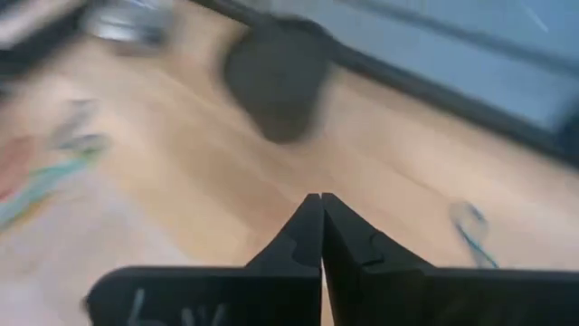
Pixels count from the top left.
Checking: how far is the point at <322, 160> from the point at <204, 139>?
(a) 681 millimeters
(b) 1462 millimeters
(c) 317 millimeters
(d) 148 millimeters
d
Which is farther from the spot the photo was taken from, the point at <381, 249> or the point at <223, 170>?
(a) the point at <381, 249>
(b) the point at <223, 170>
b
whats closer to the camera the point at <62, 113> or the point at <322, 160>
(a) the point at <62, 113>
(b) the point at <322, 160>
b
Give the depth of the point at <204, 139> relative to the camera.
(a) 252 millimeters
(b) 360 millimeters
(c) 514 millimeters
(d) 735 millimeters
b
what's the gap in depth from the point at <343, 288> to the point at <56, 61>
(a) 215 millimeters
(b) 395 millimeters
b
